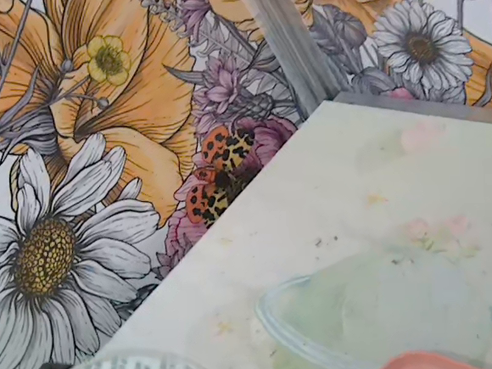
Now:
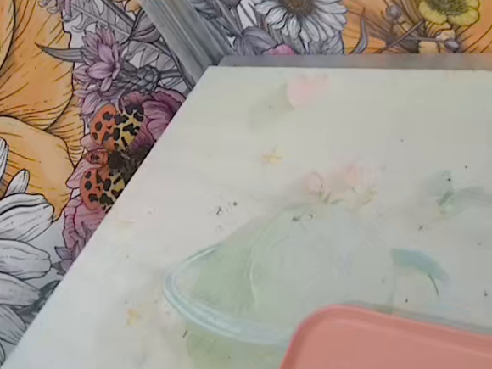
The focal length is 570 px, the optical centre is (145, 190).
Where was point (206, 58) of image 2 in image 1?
[322, 92]
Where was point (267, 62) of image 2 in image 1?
[384, 103]
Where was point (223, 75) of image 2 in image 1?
[337, 110]
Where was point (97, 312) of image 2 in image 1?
[191, 319]
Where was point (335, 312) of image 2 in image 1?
[425, 357]
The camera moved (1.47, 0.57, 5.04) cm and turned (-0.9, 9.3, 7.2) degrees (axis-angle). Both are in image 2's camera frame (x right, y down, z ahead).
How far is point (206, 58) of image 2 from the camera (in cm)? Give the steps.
Same point in image 1: (322, 92)
Lens distortion: small, but non-square pixels can throw off triangulation
Depth by eye ≈ 82.5 cm
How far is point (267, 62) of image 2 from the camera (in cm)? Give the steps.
Same point in image 1: (384, 103)
Lens distortion: small, but non-square pixels can throw off triangulation
Depth by eye ≈ 74.6 cm
